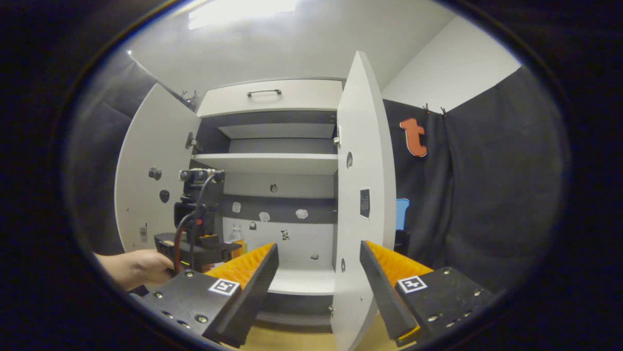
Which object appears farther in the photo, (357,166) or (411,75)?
(411,75)

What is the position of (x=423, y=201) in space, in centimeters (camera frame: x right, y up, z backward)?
(67.1, -17.5, -80.9)

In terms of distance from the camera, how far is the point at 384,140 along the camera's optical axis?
17.7 centimetres

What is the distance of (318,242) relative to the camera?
2.265ft

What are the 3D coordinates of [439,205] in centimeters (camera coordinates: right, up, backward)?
(79.3, -21.5, -78.3)

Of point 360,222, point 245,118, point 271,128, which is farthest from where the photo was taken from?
point 271,128

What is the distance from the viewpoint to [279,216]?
71.1 cm

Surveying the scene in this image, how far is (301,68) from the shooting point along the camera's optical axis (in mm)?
1769

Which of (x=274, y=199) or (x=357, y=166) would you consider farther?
(x=274, y=199)

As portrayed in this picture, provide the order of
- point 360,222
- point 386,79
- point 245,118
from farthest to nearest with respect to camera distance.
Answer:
1. point 386,79
2. point 245,118
3. point 360,222

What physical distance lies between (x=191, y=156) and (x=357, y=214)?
0.53 m

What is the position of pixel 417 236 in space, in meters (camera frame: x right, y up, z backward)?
(0.630, -0.414, -0.777)

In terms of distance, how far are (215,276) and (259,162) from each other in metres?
0.47

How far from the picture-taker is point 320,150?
0.75m

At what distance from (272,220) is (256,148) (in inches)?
15.15

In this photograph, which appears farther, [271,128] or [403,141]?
[403,141]

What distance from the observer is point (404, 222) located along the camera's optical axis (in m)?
0.79

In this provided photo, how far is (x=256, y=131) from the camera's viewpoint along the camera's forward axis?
25.40 inches

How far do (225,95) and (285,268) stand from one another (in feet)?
2.65

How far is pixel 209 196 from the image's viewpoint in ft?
1.87

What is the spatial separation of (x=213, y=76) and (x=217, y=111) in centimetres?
214.7

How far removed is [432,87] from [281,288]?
201.0cm

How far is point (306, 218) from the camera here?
2.336ft
